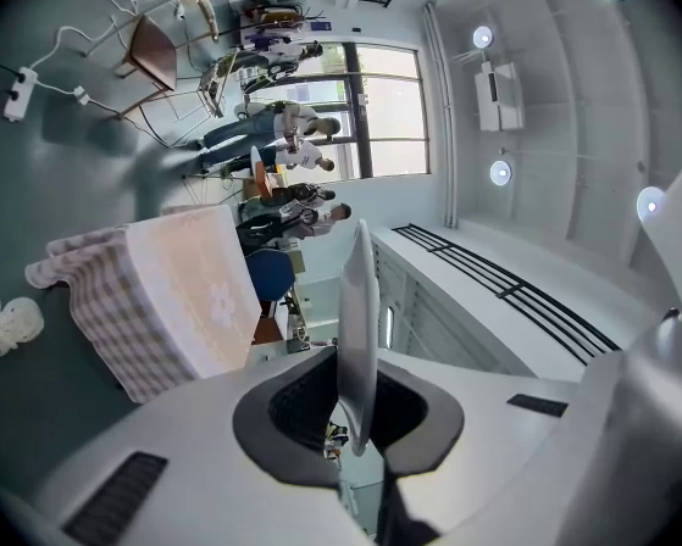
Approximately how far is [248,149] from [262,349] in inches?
115.56

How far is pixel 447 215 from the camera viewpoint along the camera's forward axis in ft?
13.708

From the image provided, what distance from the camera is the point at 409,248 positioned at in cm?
287.3

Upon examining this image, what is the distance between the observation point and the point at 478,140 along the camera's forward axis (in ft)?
10.903

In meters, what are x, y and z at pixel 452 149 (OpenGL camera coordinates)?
(2.567, 2.792, -3.297)

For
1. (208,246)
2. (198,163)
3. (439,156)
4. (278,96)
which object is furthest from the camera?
(439,156)

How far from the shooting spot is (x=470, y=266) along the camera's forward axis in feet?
8.002

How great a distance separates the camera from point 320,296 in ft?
15.473

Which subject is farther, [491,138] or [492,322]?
[491,138]

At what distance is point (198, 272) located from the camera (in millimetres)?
474

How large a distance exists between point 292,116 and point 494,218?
4.909 m

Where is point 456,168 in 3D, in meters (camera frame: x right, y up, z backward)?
(2.681, 2.352, -3.425)

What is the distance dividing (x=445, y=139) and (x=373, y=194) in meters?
2.221

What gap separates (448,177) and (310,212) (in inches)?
155.21

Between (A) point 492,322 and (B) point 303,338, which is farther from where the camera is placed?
(B) point 303,338

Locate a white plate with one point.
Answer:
[359, 284]

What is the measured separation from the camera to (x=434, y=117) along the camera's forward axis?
10.206 ft

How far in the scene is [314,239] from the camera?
4047 millimetres
